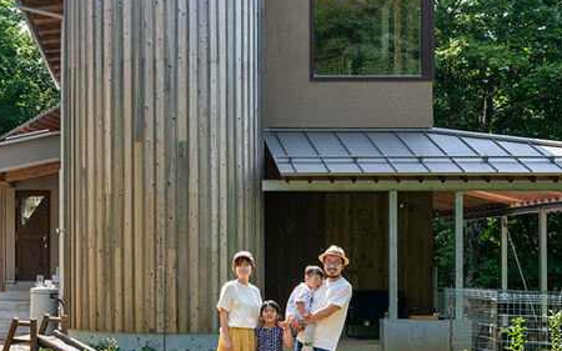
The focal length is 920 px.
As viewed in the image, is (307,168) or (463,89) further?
(463,89)

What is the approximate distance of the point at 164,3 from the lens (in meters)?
13.4

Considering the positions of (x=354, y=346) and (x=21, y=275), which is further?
(x=21, y=275)

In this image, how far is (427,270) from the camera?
51.0 feet

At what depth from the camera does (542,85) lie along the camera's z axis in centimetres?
2226

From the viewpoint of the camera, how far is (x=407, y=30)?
15.0 meters

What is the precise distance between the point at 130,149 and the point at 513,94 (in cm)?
1288

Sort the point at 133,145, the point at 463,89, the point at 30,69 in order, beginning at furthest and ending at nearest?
1. the point at 30,69
2. the point at 463,89
3. the point at 133,145

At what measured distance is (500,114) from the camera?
78.9 ft

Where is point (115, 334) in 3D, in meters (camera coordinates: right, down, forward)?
(-2.32, 2.23, 13.19)

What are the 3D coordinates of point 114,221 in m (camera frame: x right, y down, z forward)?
(-2.37, 0.66, 13.33)

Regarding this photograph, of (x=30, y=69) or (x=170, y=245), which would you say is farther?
(x=30, y=69)

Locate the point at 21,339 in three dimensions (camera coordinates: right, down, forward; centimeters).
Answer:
(-292, 185, 1067)

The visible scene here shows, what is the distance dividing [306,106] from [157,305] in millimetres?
4115

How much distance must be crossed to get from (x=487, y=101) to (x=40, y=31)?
11.4 m

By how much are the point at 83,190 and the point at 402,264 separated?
5427 mm

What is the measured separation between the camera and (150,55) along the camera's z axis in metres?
13.4

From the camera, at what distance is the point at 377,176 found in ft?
41.2

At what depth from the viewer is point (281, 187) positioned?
13455 mm

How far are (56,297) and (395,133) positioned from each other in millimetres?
6159

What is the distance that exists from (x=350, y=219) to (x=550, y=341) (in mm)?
5303

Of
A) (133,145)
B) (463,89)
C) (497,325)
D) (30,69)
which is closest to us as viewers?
(497,325)

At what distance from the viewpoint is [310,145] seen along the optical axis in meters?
14.0
